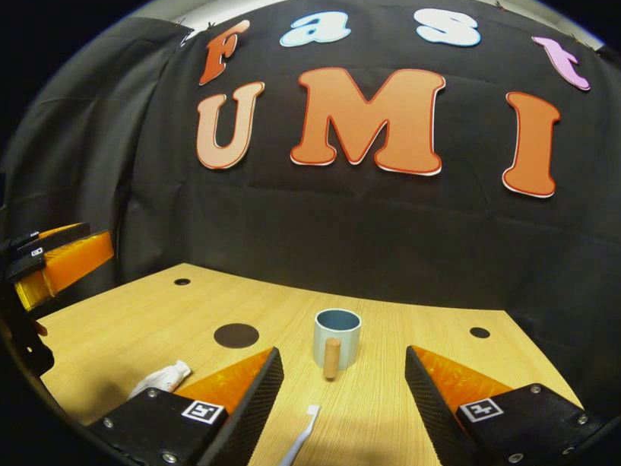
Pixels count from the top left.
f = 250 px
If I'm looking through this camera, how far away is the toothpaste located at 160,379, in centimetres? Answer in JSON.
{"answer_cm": 24.5}
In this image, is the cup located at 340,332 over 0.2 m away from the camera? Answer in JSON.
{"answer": true}
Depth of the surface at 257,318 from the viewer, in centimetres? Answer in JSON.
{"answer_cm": 51.4}
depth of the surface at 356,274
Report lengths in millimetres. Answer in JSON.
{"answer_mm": 640}
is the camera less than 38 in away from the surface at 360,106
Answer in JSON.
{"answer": true}
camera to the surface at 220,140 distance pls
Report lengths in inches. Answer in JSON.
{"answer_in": 27.5}
